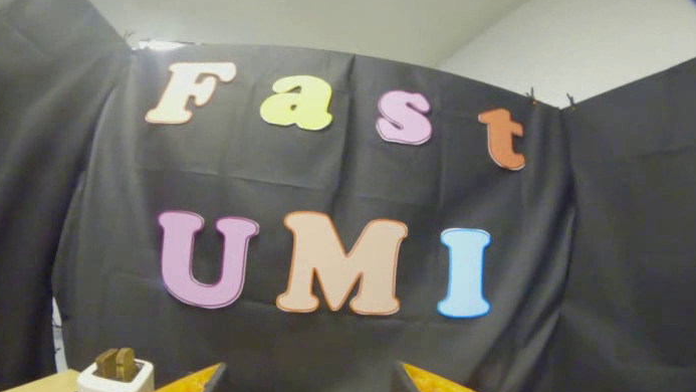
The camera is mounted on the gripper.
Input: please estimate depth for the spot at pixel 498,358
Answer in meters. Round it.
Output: 0.84
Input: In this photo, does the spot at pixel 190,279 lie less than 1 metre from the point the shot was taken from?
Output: Yes.
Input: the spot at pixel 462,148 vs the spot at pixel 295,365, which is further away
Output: spot at pixel 462,148
